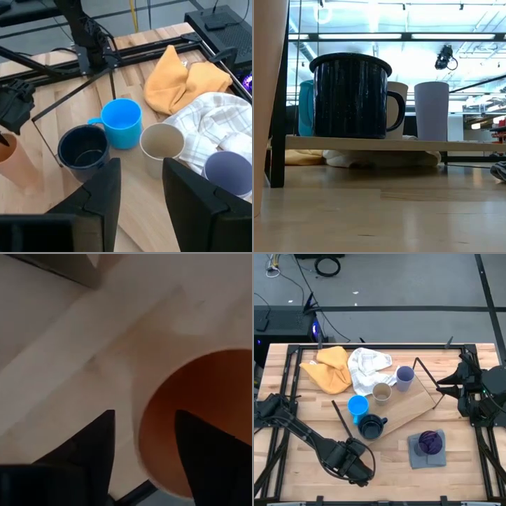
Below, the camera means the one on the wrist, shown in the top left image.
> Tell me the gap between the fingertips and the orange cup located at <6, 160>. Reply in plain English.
About 0.411 m from the orange cup located at <6, 160>.
